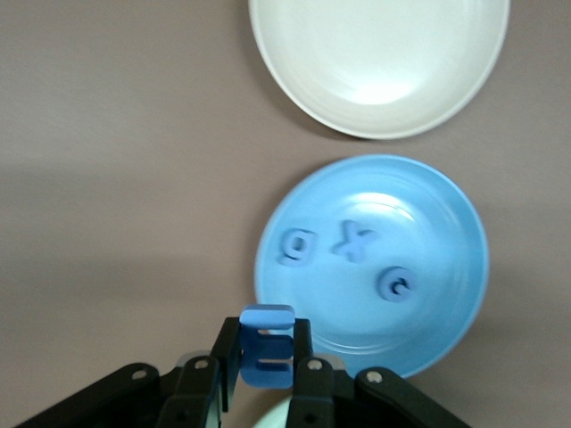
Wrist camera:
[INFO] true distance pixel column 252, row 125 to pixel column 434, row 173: 0.154 m
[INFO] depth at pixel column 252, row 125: 0.286 m
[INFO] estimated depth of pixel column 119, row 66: 0.270 m
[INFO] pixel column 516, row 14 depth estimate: 0.294 m
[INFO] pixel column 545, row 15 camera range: 0.297 m
